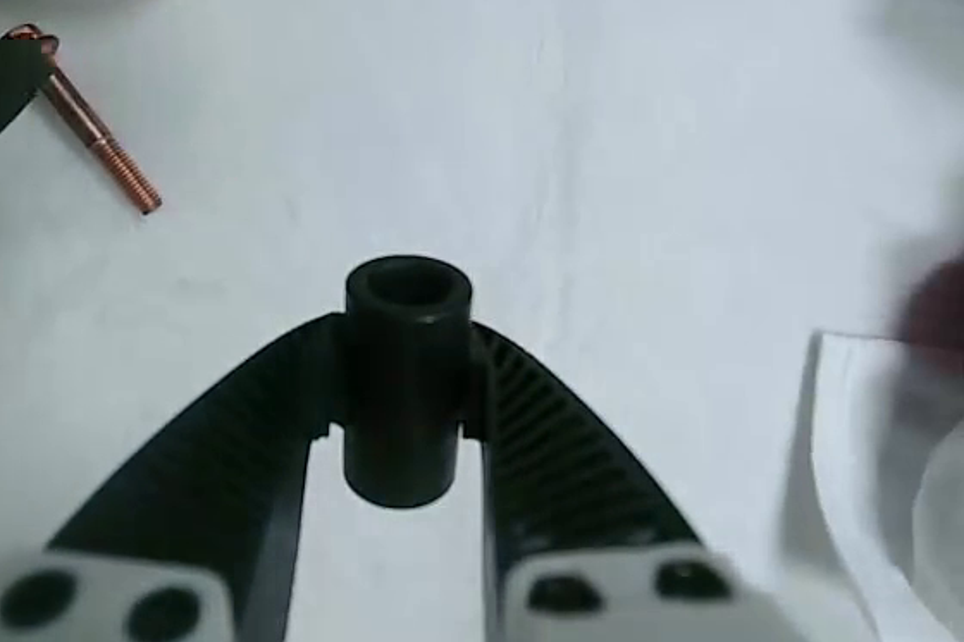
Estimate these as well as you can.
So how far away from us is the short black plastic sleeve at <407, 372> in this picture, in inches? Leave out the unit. 4.6
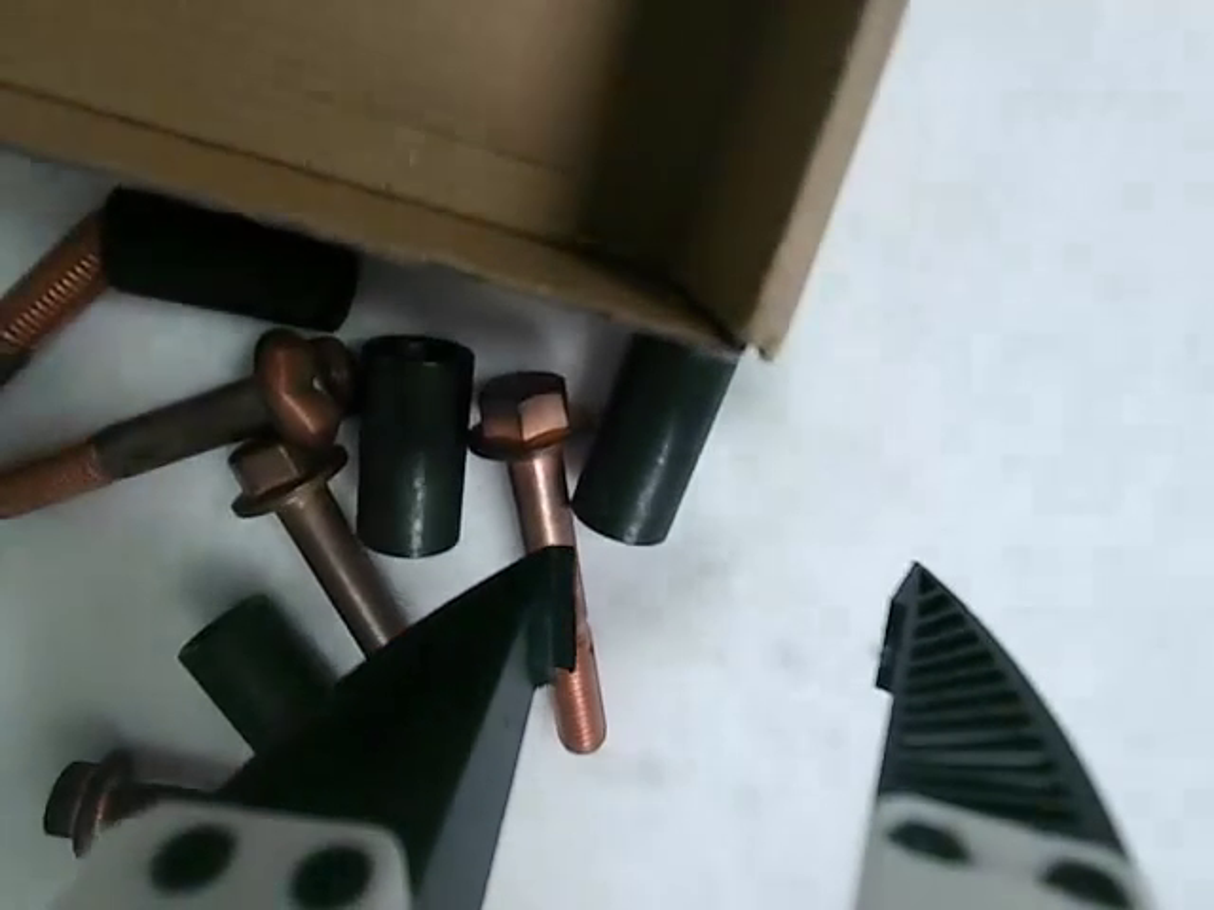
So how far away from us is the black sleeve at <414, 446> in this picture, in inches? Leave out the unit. 5.5
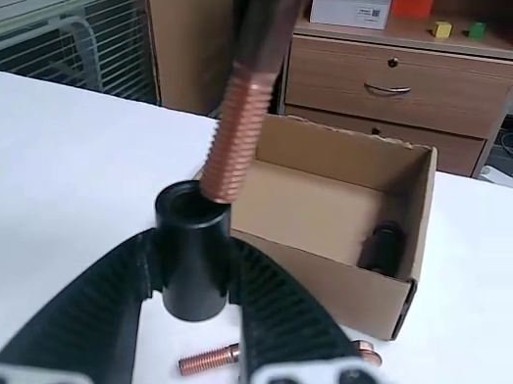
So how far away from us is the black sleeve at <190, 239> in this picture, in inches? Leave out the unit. 4.5
